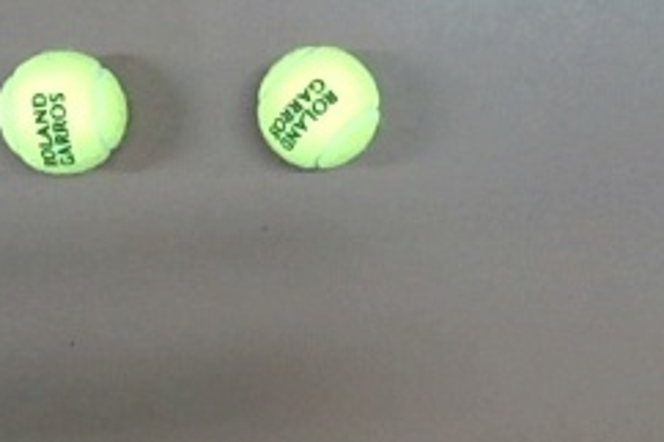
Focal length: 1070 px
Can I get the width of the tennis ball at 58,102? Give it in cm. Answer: approximately 6.5cm
